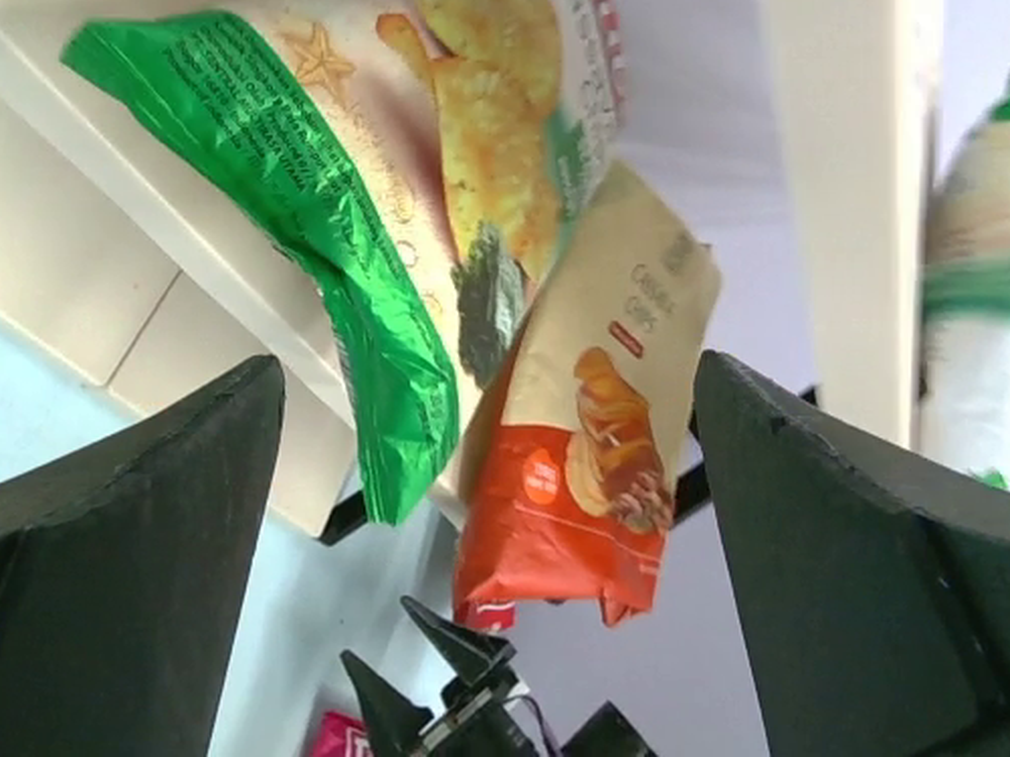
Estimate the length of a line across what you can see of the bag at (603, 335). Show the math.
Physical span ~ 25.6 cm
Edge pixels: (549, 598), (636, 175)
Span in the image = sqrt((636 - 549)**2 + (598 - 175)**2) = 432 px
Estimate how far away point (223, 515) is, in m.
0.115
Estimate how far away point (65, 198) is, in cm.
42.3
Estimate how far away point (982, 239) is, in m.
0.352
